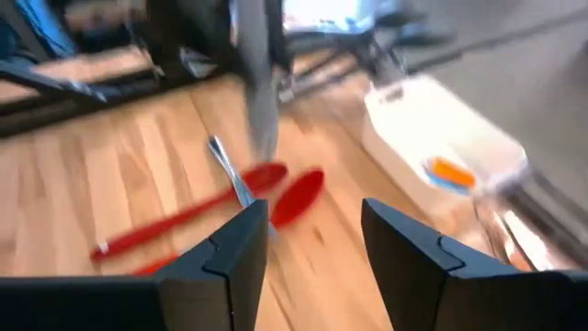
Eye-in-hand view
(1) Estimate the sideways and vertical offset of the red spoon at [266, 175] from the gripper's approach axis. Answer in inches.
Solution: left by 1.9 in, down by 4.4 in
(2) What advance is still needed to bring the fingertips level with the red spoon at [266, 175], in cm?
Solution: 30.4 cm
